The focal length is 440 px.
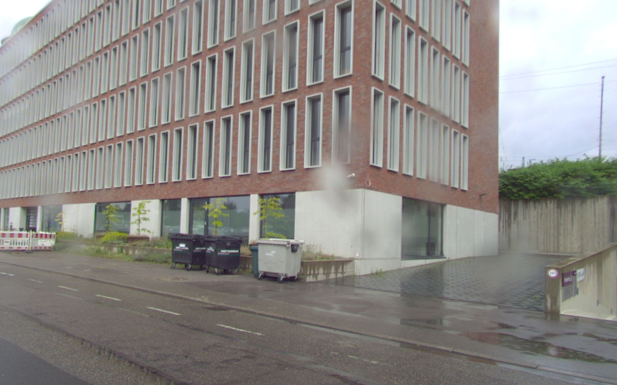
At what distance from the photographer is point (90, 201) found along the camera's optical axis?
3021 cm

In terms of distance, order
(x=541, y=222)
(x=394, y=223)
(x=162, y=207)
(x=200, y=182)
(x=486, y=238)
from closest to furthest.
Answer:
1. (x=394, y=223)
2. (x=200, y=182)
3. (x=162, y=207)
4. (x=486, y=238)
5. (x=541, y=222)

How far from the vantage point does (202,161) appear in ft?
73.7

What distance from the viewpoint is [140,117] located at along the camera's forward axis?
2678 centimetres

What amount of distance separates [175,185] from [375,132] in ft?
39.7

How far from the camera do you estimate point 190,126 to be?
2343 centimetres

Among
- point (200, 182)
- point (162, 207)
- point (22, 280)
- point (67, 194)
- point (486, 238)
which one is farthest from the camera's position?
point (67, 194)

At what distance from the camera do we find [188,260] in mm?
15563

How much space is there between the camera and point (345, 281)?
15.5 meters

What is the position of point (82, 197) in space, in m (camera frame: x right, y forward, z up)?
(-17.01, 31.15, -0.36)

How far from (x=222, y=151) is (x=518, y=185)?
25.3 metres

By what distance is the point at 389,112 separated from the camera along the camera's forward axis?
1820 cm

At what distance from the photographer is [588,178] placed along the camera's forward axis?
34.0m

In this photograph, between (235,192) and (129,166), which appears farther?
(129,166)

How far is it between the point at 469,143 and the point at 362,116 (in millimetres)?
11075

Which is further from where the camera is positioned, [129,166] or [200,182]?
[129,166]

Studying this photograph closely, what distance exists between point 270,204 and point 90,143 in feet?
67.6

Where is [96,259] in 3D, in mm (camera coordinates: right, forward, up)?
(-10849, 21160, -3327)

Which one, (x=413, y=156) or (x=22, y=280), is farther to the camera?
(x=413, y=156)

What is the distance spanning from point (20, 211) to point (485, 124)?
40.6 metres

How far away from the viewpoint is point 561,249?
3418 centimetres

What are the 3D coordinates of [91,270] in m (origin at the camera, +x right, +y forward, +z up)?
(-8.43, 16.04, -2.93)

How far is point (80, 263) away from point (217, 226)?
22.8 ft
